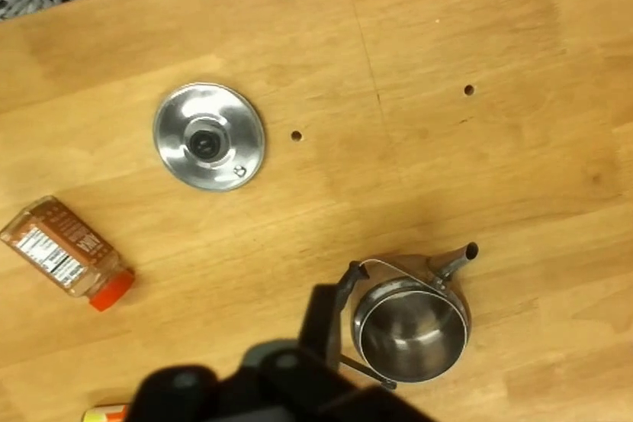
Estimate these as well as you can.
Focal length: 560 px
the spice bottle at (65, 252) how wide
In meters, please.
0.056 m
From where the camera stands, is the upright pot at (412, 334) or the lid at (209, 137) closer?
The lid
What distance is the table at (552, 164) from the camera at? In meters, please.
0.527 m
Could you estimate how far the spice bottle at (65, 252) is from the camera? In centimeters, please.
48.7 cm
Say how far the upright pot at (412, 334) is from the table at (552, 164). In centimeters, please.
21.0 cm
